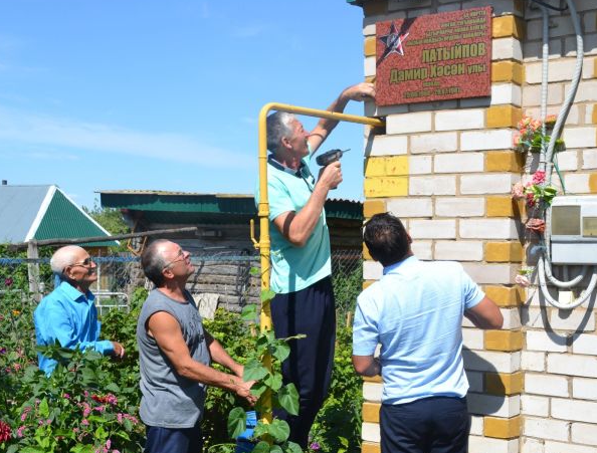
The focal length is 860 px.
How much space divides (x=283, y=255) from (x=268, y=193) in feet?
1.14

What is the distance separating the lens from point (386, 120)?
4749 millimetres

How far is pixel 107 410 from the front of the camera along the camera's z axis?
4437 millimetres

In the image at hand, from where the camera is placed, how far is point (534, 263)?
436cm

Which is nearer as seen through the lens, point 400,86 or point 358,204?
point 400,86

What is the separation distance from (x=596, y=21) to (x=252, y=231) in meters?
2.00

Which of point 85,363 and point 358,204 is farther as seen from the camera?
point 358,204

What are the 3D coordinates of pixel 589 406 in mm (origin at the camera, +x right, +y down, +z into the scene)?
(1423, 880, 4195)

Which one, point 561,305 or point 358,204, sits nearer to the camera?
point 561,305

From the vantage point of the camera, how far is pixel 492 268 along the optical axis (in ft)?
14.2

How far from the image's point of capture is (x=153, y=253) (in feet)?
14.6

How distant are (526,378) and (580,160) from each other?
1.14m

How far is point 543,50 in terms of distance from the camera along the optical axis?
428cm

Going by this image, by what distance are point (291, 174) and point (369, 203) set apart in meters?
0.53

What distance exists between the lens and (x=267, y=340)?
4066 mm

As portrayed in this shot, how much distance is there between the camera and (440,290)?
3833 millimetres

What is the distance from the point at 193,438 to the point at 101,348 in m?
1.10

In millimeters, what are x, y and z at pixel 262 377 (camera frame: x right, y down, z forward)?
(-168, 708, 4035)

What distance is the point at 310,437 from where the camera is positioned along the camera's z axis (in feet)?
19.8

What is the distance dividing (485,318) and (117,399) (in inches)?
77.1

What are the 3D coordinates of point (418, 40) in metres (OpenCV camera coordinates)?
(0.64, -0.99, 4.56)
